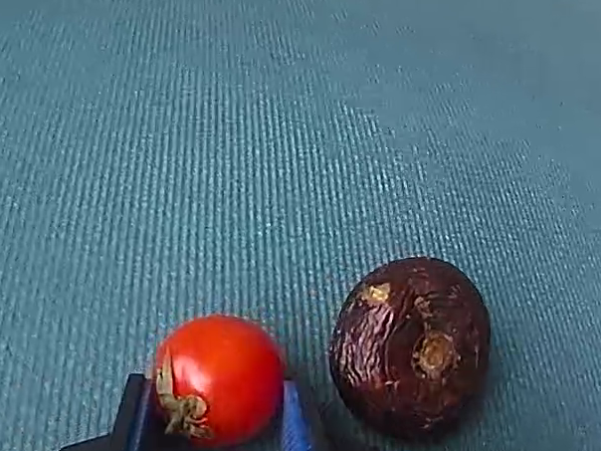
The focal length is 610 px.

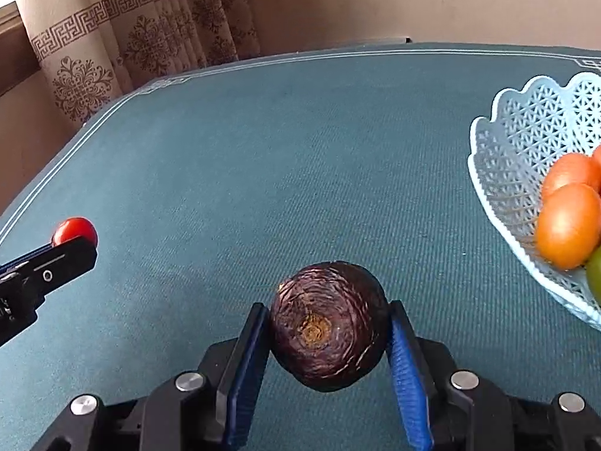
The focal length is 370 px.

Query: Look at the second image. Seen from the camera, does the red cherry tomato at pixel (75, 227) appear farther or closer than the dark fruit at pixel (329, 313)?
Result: farther
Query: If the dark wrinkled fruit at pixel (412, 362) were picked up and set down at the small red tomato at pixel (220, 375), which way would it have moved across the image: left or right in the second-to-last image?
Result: left
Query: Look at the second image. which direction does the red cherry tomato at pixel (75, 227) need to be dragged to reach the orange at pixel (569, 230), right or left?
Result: right
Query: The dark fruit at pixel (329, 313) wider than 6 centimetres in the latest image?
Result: No.
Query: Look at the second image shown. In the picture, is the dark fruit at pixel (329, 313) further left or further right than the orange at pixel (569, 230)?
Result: left
